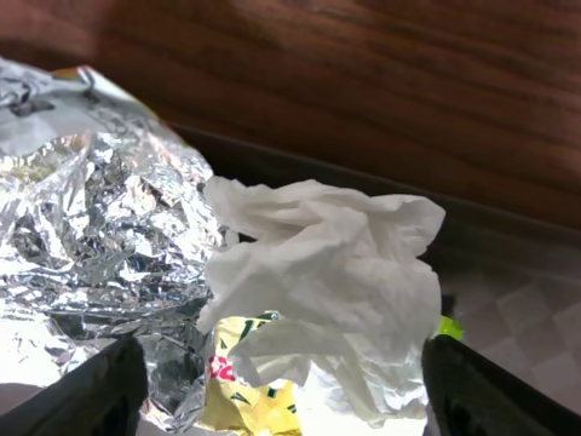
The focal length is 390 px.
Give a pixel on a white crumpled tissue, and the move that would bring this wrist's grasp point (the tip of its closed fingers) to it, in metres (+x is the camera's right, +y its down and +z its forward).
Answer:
[328,279], offset (0.011, -0.021, -0.011)

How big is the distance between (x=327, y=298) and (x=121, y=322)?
2.09 inches

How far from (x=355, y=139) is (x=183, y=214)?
0.053 m

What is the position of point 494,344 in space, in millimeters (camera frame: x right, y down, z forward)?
(63, 39, 121)

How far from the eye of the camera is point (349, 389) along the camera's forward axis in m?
0.093

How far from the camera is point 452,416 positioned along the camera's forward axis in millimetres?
86

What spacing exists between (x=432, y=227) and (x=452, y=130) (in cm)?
3.6

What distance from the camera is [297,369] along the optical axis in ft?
0.296

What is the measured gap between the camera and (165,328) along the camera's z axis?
0.099m

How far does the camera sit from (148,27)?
0.107m

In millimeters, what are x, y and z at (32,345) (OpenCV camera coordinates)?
(-66, 33, 98)

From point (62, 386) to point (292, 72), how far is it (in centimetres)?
9.1

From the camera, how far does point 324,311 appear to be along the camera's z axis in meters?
0.084

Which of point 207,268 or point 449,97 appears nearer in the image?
point 207,268

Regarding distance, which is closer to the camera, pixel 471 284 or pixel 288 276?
pixel 288 276

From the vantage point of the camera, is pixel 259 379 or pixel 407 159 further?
pixel 407 159

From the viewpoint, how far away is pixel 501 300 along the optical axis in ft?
0.388

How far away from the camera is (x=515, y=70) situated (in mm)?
108
